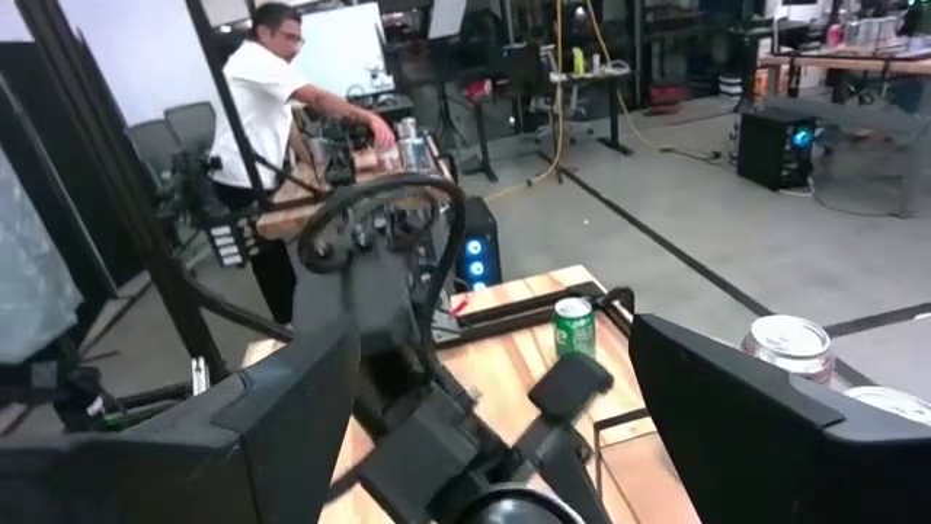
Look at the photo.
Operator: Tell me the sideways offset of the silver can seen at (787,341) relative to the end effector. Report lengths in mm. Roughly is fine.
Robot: 251 mm to the right
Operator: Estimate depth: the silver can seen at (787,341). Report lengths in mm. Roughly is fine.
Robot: 378 mm
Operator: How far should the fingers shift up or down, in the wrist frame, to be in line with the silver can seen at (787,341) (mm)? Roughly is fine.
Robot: 141 mm down
